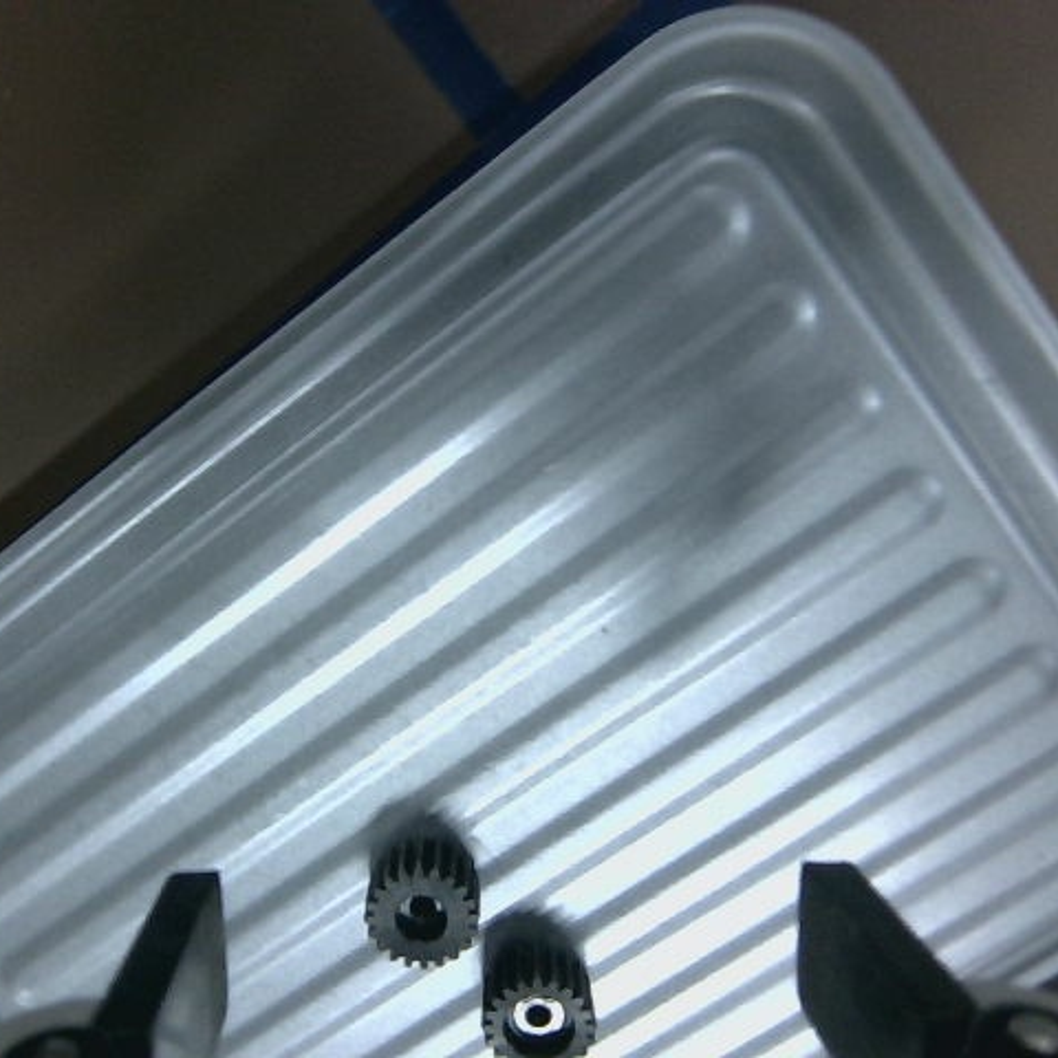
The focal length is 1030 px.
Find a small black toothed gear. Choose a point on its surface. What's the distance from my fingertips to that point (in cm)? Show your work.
Where the fingertips would meet: pixel (505, 898), depth ≈ 16.0 cm
Small black toothed gear: pixel (422, 893), depth ≈ 20.3 cm
Forward = object depth - fingertip depth = 20.3 - 16.0 = 4.3 cm
Right of the fingertips ≈ -1.3 cm
Down from the fingertips ≈ 1.5 cm
Distance = sqrt(forward^2 + right^2 + down^2) = sqrt(4.3^2 + (-1.3)^2 + 1.5^2) = 4.7 cm
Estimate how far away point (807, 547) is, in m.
0.190
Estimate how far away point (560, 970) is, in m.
0.204
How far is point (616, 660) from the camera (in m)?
0.198
